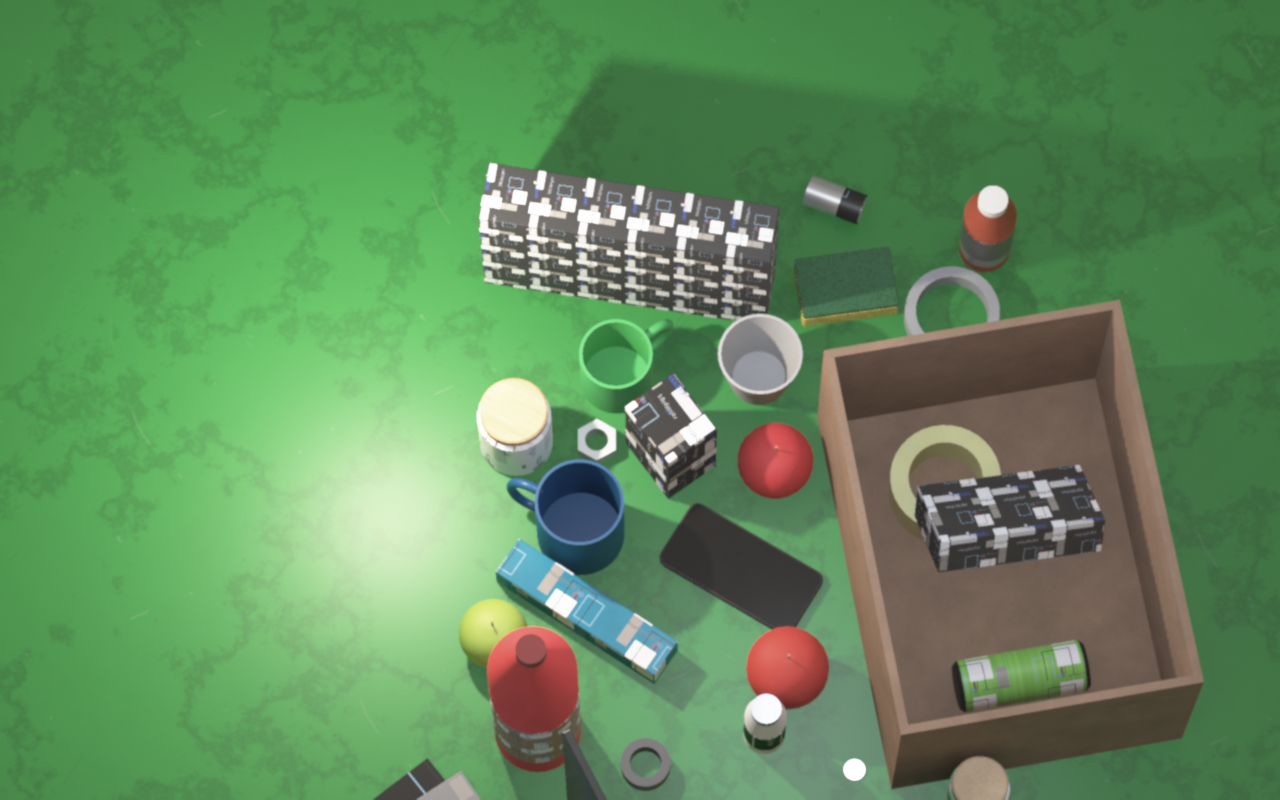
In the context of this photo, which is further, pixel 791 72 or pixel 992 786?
pixel 791 72

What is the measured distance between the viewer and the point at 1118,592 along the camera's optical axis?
207.17 inches

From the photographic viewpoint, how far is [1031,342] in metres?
5.181

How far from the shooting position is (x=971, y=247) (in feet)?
17.456

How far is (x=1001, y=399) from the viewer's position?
532.7cm

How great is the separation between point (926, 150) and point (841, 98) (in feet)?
0.349

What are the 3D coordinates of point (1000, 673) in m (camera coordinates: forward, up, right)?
(5.181, -0.275, 0.363)

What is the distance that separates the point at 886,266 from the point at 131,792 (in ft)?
3.110

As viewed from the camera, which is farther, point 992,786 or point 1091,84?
point 1091,84

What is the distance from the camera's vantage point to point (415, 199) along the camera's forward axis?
540.1 cm

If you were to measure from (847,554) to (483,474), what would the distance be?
0.387 metres

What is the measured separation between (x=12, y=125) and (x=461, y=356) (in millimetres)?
541

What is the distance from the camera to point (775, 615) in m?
5.250

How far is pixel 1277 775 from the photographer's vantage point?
17.076 ft

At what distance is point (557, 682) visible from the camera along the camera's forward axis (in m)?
4.972

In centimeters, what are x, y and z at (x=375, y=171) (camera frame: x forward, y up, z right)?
(541.1, 24.0, -27.8)
